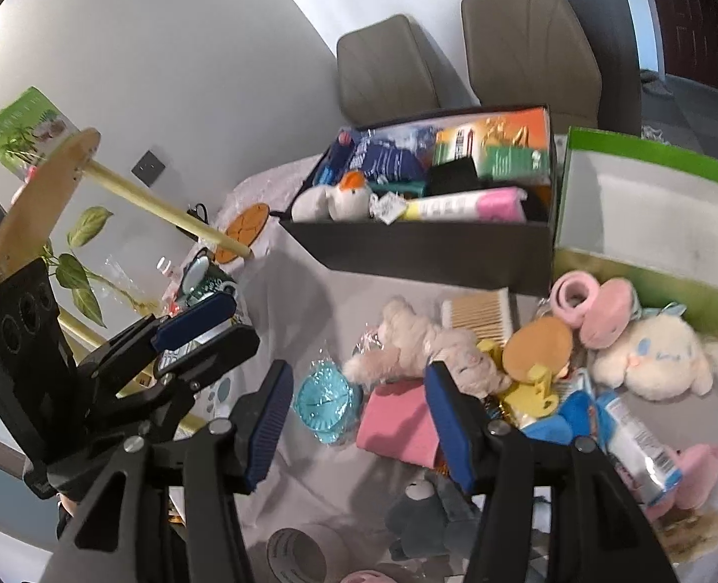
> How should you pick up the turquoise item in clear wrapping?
Grip it gently around its body rather than by the loose, slippery wrapping, so that it doesn't slip or tear.
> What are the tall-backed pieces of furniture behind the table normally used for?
Sitting on.
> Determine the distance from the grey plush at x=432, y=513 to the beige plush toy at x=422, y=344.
14.5 cm.
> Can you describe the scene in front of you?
I see a table with a light cloth, covered in a jumble of plush toys, packets and other small items. Behind them are a dark box packed with goods and a box with a green rim, with two chairs by the far side of the table. Black gripper parts with blue pads reach in from the left and bottom of the view.
